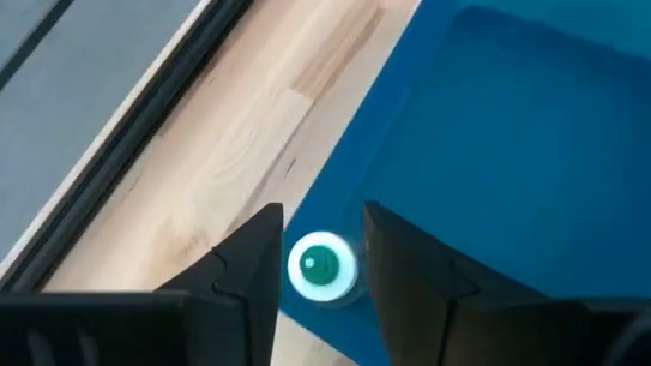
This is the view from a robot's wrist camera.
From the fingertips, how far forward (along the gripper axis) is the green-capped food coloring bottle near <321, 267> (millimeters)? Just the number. 30
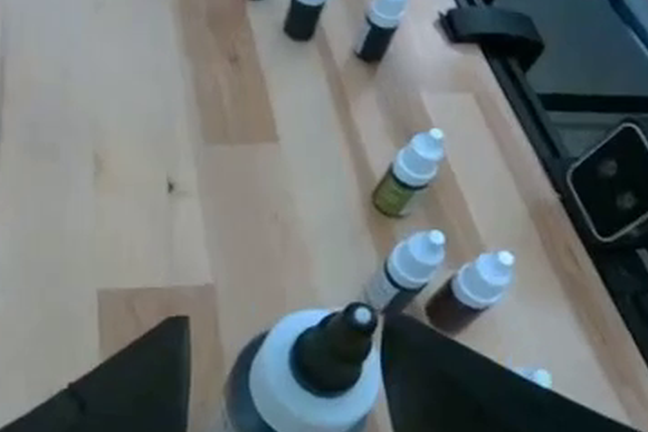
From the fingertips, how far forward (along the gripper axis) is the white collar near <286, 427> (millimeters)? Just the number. 9
